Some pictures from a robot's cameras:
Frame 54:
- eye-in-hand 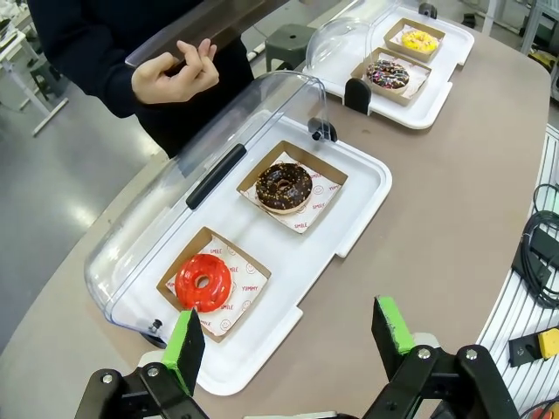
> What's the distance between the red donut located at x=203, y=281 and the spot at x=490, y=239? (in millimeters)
481 mm
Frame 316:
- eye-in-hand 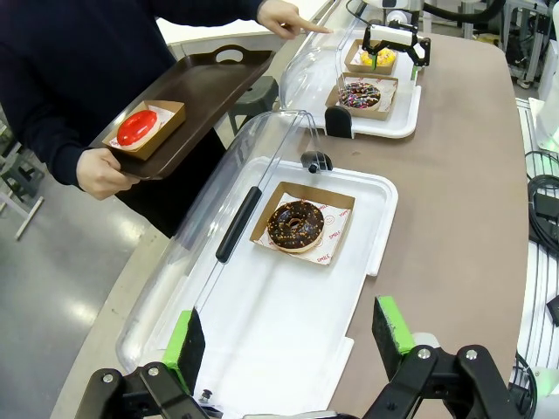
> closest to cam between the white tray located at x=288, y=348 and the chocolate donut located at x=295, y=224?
The white tray
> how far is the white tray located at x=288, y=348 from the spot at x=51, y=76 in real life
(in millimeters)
673 mm
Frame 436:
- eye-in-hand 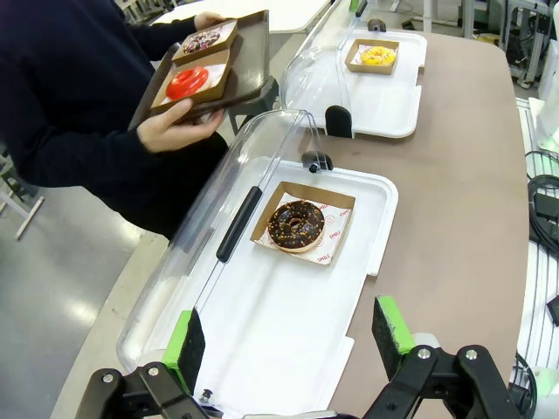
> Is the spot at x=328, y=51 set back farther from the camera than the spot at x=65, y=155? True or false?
True
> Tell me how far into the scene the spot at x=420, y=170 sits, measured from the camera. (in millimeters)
549 mm
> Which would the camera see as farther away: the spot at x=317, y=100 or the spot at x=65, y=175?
The spot at x=317, y=100
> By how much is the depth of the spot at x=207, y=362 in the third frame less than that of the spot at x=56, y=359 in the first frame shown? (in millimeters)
898 mm
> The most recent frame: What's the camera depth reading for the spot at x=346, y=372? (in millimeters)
401 mm
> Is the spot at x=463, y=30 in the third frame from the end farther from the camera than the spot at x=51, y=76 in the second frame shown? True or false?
True
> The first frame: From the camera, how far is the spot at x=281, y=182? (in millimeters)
523 mm
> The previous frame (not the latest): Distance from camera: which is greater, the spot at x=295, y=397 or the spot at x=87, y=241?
The spot at x=87, y=241
